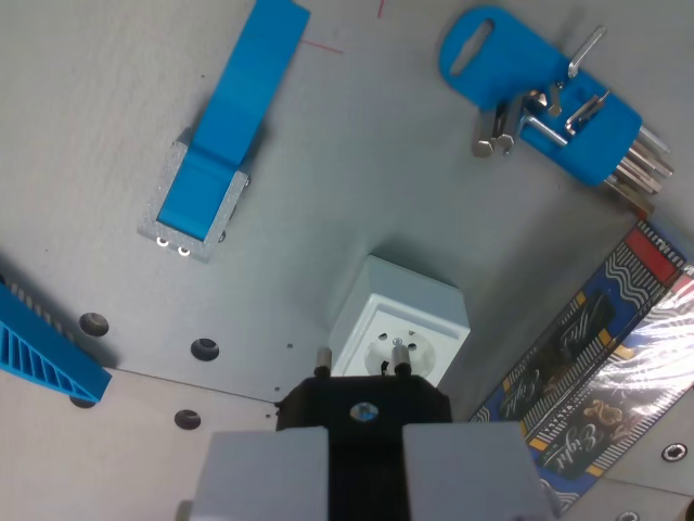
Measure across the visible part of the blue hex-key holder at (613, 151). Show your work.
Real size ≈ 14.6 cm
Edges: (448, 35), (657, 190)
Size in the image = √((657 - 448)² + (190 - 35)²) = 260 px
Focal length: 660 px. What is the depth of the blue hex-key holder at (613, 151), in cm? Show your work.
Distance from the camera = focal length × real size / size in the image = 660 × 14.6 / 260 = 37.1 cm
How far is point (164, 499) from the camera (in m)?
0.482
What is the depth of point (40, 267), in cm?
39.1
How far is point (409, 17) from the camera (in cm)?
33.0
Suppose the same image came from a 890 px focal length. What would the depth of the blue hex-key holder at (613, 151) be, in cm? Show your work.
Distance from the camera = focal length × real size / size in the image = 890 × 14.6 / 260 = 50.0 cm
